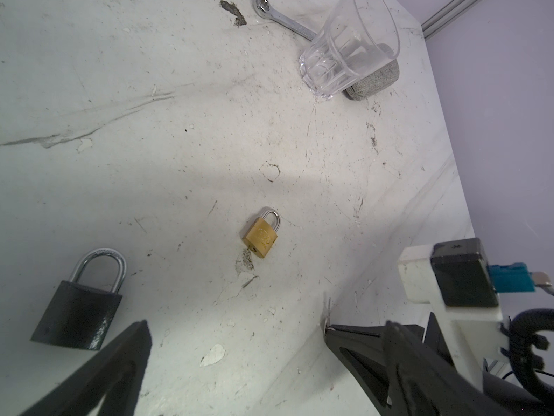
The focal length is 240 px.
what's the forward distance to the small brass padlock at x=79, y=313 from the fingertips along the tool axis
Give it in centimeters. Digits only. 3.1
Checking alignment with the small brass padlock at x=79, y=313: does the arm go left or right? left
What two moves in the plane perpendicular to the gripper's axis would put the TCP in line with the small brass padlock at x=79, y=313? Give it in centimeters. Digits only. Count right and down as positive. (-10.3, 2.2)
